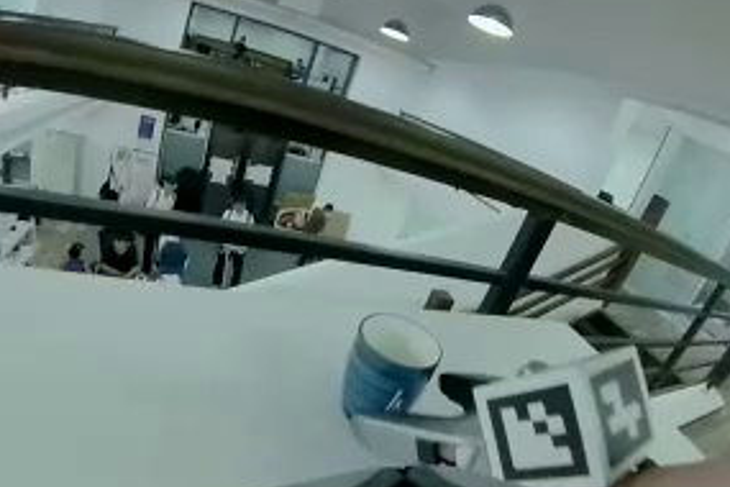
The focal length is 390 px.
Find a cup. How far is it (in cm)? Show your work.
Pixel: (395, 354)
Endpoints: (348, 358), (426, 381)
Span in the image = √((426 - 348)² + (381 - 358)²) = 81 px
Physical span ≈ 7.3 cm
Depth = focal length × physical span / span in the image = 390 × 7.3 / 81 = 35.1 cm
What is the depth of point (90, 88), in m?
0.361
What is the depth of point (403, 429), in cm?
27.2
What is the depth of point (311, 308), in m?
0.515
